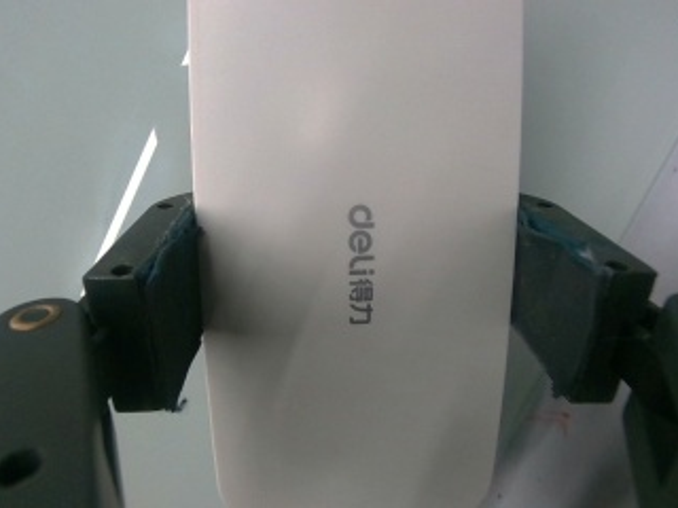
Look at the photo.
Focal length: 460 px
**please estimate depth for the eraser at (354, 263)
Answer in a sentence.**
The photo places the eraser at (354, 263) at a depth of 3.6 in.

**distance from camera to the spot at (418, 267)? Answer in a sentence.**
The depth of the spot at (418, 267) is 3.6 in.

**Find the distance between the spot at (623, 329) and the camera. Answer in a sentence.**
From where the picture was taken, the spot at (623, 329) is about 2.6 in away.

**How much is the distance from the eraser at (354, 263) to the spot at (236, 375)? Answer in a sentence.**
Going straight from the eraser at (354, 263) to the spot at (236, 375) covers 1.3 in.

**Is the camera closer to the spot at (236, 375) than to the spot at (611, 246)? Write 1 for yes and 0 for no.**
0

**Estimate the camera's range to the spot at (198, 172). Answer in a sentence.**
From the viewpoint of this photo, the spot at (198, 172) is 3.5 in away.

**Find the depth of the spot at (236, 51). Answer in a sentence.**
The estimated depth of the spot at (236, 51) from the camera is 3.4 in.

